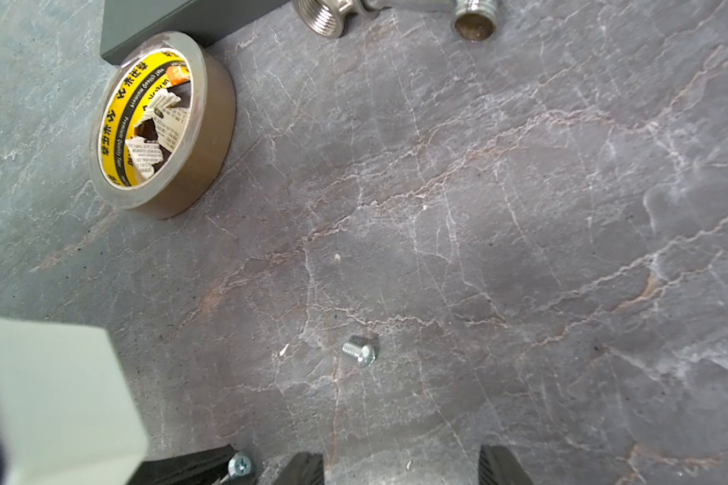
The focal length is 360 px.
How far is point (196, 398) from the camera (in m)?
0.184
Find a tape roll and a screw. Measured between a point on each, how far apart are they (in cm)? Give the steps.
Tape roll: at (170, 59), depth ≈ 21.5 cm
Screw: at (363, 353), depth ≈ 14.9 cm
Offset in the image plane ≈ 19.4 cm
Depth offset = 21.5 - 14.9 = 6.6 cm
Total distance = √(offset in the image plane² + depth offset²) = √(19.4² + 6.6²) = 20.5 cm
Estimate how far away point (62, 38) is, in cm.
31.1
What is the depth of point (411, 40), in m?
0.171
